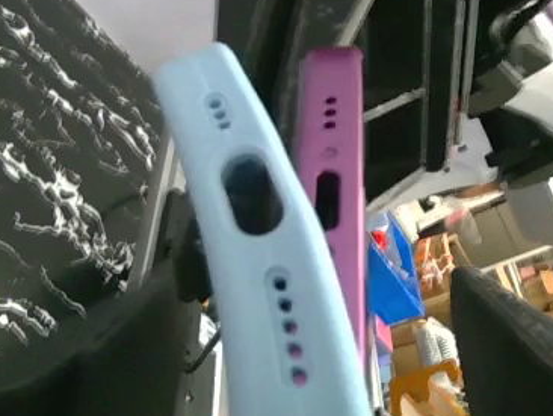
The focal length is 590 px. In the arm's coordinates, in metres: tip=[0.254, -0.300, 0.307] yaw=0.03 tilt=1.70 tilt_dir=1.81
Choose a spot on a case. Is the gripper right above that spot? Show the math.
Case: pixel (278, 332)
Where the gripper would land: left of the picture
Gap right in the picture ≈ -0.045 m (measured parallel to the ground, though from here the point appears right of the landing spot)
Gap up in the picture ≈ -0.063 m
Picture right, in the arm's axes = (cos(yaw), sin(yaw)) = (cos(0.03), sin(0.03)) = (1.000, 0.030)
Picture up, in the arm's axes = (-sin(yaw), cos(yaw)) = (-0.030, 1.000)
Move = gap right * picture right + gap up * picture up = -0.045 * (1.000, 0.030) + (-0.063) * (-0.030, 1.000) = (-0.043, -0.064) m
Goal = tip + move = (0.254, -0.300) + (-0.043, -0.064) = (0.211, -0.364) m
Length of the move = sqrt((-0.043)^2 + (-0.064)^2) = 0.077 m
Lined up (within 0.02 m)? 0.077 >= 0.02, so no
